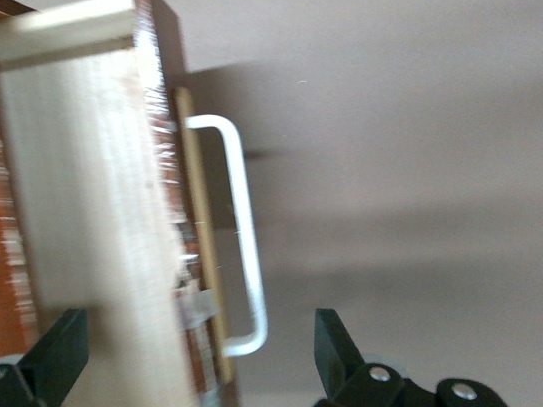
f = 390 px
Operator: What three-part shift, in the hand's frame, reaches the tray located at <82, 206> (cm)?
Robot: Left by 9.0 cm, up by 2.8 cm and forward by 10.8 cm.
